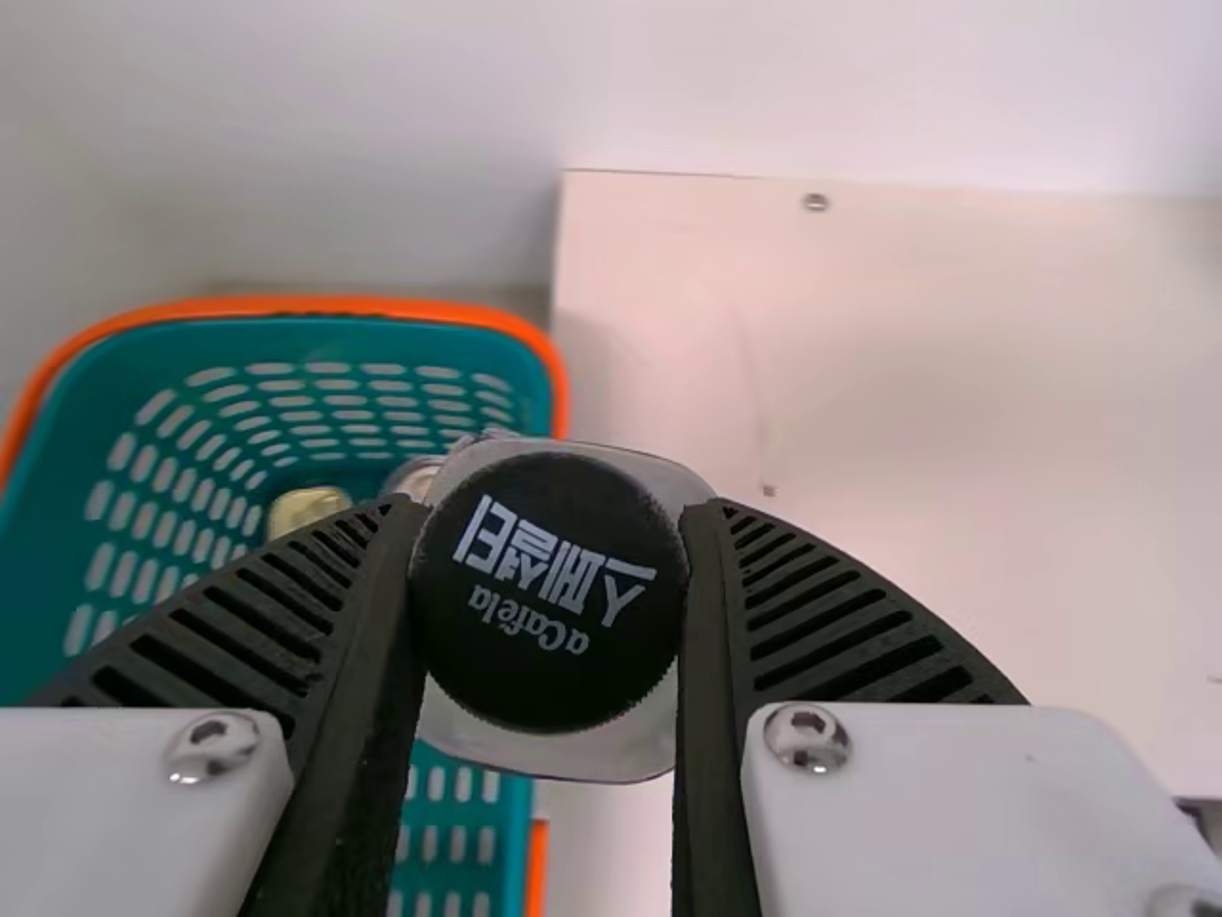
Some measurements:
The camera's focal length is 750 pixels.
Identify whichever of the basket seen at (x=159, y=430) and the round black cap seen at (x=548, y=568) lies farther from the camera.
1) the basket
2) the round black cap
1
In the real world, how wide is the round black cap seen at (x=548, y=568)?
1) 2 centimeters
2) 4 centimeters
2
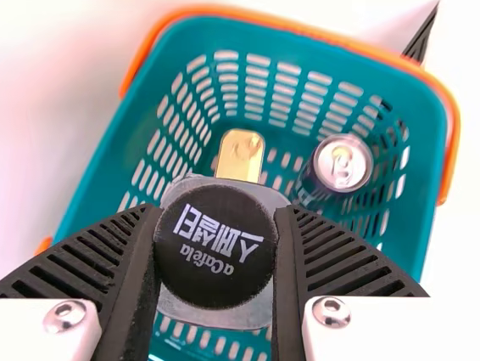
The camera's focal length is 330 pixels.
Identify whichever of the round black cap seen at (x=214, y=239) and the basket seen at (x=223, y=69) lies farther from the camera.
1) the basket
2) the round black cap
1
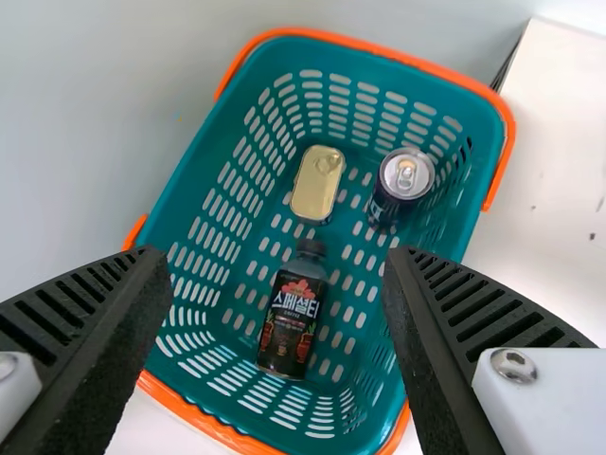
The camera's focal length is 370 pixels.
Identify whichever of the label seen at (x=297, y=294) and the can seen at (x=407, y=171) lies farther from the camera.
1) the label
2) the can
1
